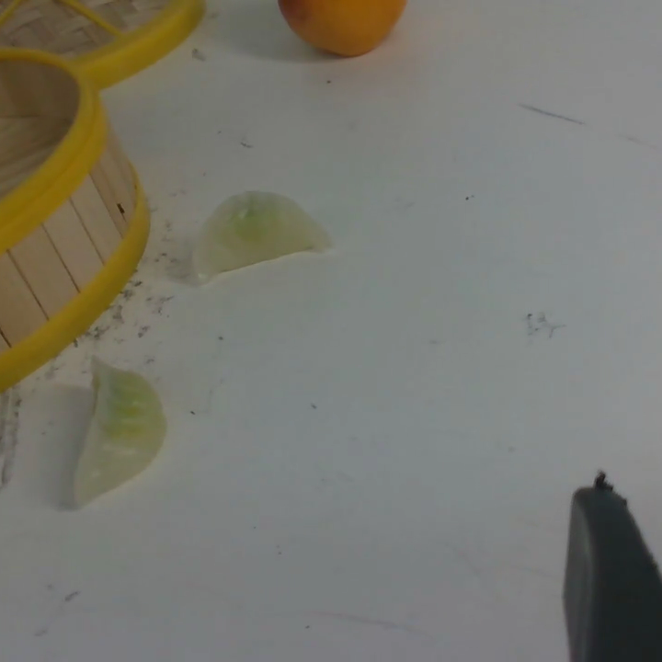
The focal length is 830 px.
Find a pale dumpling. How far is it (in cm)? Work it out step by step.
Position in the image: (259, 228)
Opposite edges: (196, 244), (308, 215)
Size in pixels = √((308 − 196)² + (244 − 215)²) = 116 px
True size ≈ 5.1 cm
Depth = focal length × true size ÷ size in pixels = 830 × 5.1 ÷ 116 = 36.5 cm
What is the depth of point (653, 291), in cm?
31.8
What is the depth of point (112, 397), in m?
0.296
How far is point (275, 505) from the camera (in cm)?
27.9
